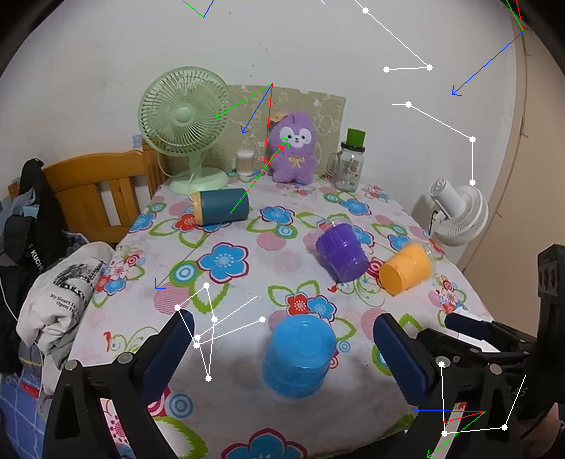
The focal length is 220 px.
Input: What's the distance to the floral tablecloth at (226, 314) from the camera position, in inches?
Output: 10.4 in.
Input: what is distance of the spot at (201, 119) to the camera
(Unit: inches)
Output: 16.6 in.
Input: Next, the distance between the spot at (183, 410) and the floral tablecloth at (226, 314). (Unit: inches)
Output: 5.4 in.
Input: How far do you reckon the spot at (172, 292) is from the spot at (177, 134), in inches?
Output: 13.3 in.
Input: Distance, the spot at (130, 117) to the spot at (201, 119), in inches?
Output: 13.7 in.
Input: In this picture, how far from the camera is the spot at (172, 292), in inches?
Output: 11.1 in.
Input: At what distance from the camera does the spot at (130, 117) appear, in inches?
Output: 20.6 in.
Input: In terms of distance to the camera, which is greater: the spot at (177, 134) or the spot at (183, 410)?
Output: The spot at (177, 134).
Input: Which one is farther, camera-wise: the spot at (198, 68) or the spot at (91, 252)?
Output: The spot at (91, 252).
